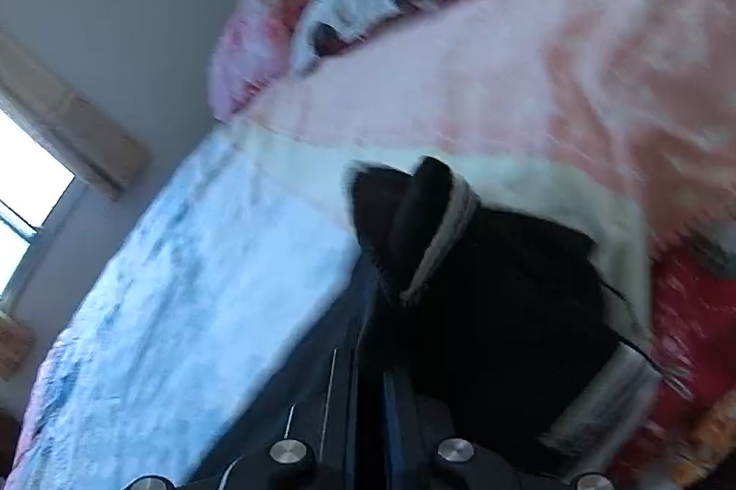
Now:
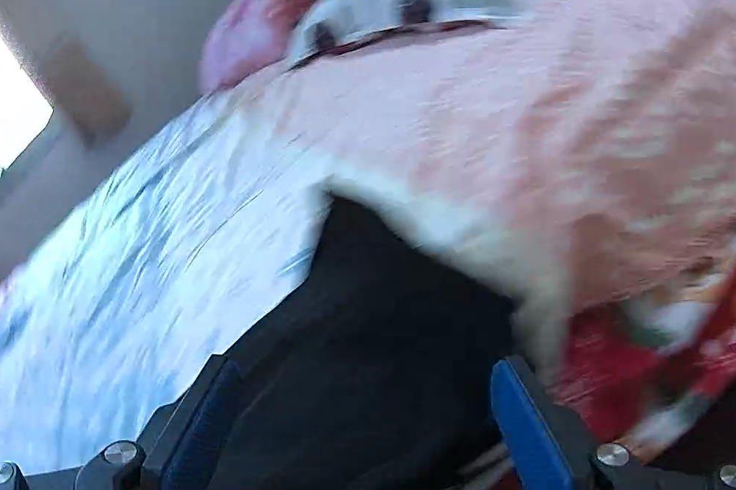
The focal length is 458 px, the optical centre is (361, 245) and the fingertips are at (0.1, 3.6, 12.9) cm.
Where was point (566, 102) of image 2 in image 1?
[588, 32]
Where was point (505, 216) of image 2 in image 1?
[552, 157]
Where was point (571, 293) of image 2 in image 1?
[646, 225]
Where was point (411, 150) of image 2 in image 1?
[434, 119]
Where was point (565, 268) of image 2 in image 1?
[633, 197]
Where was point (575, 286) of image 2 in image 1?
[648, 217]
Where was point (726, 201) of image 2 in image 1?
out of view
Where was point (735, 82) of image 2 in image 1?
out of view
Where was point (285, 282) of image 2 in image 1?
[320, 284]
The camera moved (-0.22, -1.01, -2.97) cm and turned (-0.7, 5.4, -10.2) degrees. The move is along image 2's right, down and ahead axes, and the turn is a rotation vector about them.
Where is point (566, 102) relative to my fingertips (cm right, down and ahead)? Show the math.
Match in image 1: (588, 32)
Lens distortion: too large to triangulate
Depth ≈ 22.9 cm
Right of the camera ≈ 11.5 cm
Down from the camera ≈ -8.0 cm
From the fingertips = (right, down, depth) - fingertips = (11.5, -8.0, 22.9) - (0.1, 3.6, 12.9) = (11.4, -11.6, 10.0) cm
Between the fingers? no
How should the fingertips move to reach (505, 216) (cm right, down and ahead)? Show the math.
Match in image 1: (552, 157)
Lens distortion: too large to triangulate
Depth ≈ 19.3 cm
Right of the camera ≈ 6.3 cm
Down from the camera ≈ -1.3 cm
From the fingertips = (right, down, depth) - fingertips = (6.3, -1.3, 19.3) - (0.1, 3.6, 12.9) = (6.2, -4.9, 6.4) cm
Between the fingers? no
